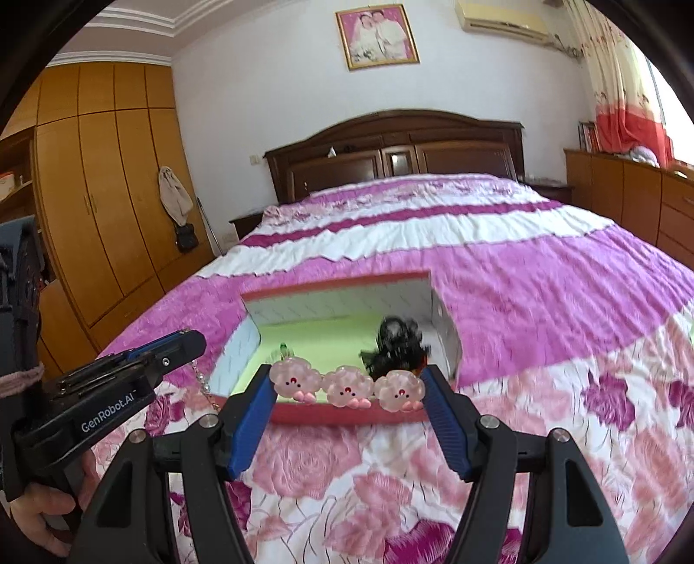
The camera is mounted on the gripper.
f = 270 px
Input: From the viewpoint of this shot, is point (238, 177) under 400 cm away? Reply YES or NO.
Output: YES.
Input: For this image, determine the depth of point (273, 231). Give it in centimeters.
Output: Somewhere near 113.7 cm.
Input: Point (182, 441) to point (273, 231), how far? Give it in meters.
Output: roughly 1.170 m
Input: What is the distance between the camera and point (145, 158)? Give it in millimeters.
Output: Somewhere near 1464 mm.
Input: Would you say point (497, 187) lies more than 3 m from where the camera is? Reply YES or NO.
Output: NO.
